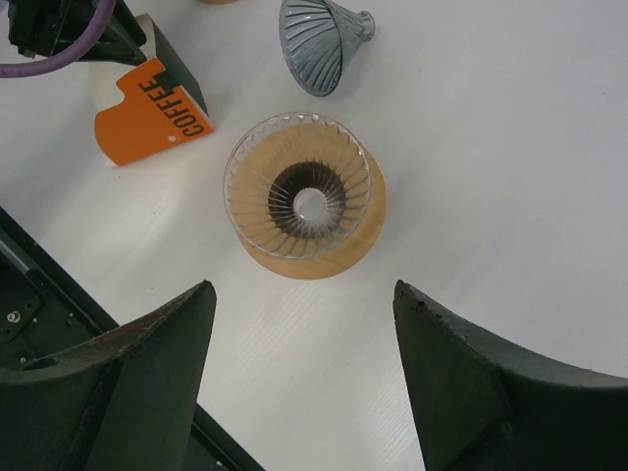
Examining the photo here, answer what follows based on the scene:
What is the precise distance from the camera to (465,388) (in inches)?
3.23

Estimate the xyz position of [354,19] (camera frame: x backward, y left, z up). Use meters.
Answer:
(-0.423, -0.045, 0.243)

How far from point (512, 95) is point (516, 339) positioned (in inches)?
10.44

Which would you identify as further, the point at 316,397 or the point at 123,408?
the point at 316,397

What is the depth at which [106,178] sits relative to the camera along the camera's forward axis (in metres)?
0.475

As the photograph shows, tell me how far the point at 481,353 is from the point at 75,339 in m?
0.502

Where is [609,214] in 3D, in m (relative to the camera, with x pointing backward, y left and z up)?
(-0.397, -0.309, 0.025)

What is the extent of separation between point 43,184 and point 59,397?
1.763ft

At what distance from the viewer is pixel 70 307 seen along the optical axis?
1.515ft

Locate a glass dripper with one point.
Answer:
(297,186)

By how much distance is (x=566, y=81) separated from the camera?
418mm

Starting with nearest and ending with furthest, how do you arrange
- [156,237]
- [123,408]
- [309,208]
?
[123,408] < [309,208] < [156,237]

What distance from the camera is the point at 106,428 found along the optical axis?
6.8 cm

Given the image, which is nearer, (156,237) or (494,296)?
(494,296)

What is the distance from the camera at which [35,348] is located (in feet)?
1.494

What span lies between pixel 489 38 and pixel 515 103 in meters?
0.083

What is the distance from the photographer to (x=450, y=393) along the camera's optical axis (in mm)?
90

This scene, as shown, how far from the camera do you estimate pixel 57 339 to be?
1.496 feet
